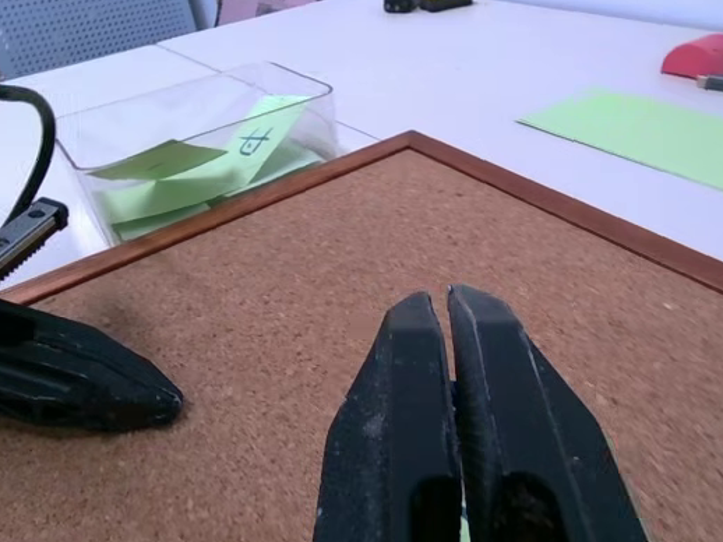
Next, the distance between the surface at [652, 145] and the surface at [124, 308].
0.327 m
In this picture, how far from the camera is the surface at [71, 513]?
0.170 m
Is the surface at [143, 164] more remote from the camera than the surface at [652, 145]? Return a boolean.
False
